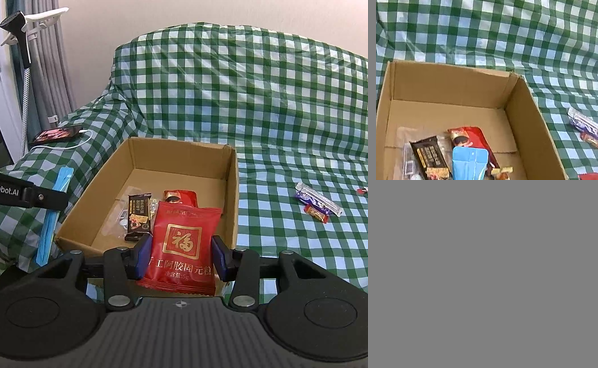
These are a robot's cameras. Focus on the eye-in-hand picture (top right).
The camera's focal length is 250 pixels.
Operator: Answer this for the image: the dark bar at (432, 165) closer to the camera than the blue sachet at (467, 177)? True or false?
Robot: false
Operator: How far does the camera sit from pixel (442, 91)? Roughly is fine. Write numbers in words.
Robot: twenty-one inches
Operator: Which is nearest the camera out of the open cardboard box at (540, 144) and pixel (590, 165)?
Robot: the open cardboard box at (540, 144)
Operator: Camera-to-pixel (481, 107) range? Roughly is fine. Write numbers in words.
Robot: twenty-two inches
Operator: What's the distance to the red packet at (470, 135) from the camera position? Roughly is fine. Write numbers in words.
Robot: eighteen inches
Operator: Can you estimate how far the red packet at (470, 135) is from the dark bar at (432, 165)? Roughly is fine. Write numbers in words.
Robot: five inches
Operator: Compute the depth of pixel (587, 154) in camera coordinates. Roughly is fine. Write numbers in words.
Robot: twenty-three inches
